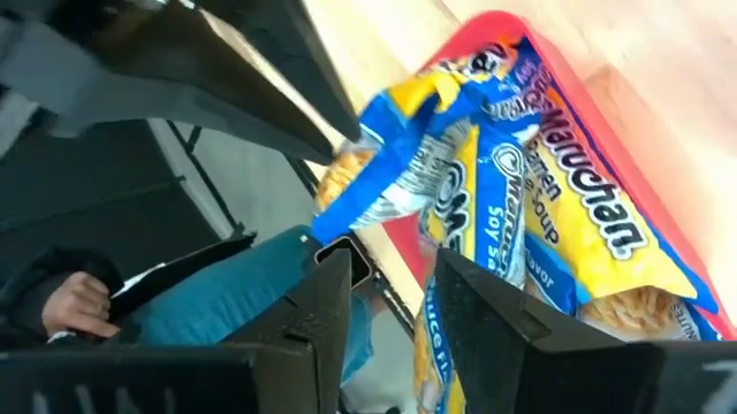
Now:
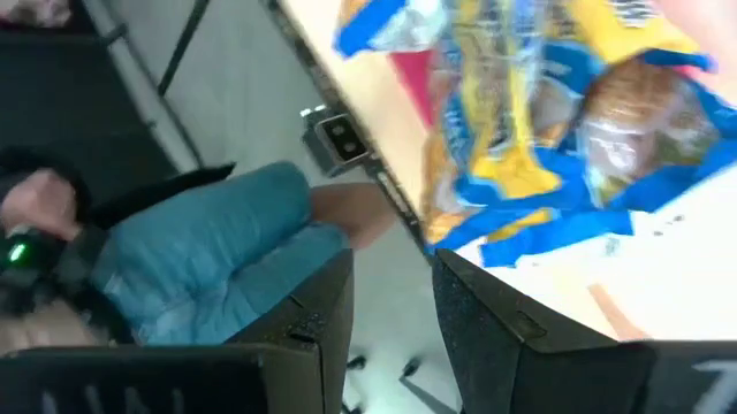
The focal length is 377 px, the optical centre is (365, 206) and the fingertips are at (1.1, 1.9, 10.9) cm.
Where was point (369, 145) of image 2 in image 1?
[370, 266]
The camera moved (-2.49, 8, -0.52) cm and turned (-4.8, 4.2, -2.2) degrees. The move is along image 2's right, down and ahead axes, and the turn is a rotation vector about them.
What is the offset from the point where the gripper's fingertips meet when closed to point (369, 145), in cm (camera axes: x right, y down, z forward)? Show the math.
Match in image 1: (370, 266)
Lens distortion: small
Without the rotation = (370, 266) rotated by (4.8, -4.2, 2.2) degrees = (341, 234)
Parallax in y = 234 - 145 = 89 px
Pixels from centre = 234 - 206 = 28 px
Depth = (focal length * move down - pixels from centre * move ahead) / parallax = (377 * 8 - 28 * (-0.52)) / 89 = (3016 - (-14.56)) / 89 = 3030.56 / 89 = 34.1 cm
Right of the camera = (x - centre x) * depth / focal length = (369 - 365) * 34.1 / 377 = 0.4 cm
Down from the camera = (y - centre y) * depth / focal length = (145 - 206) * 34.1 / 377 = -5.5 cm
From the fingertips = (right, down, depth) - fingertips = (0.4, -5.5, 34.1) - (1.1, 1.9, 10.9) = (-0.7, -7.4, 23.2) cm
Between the fingers? no
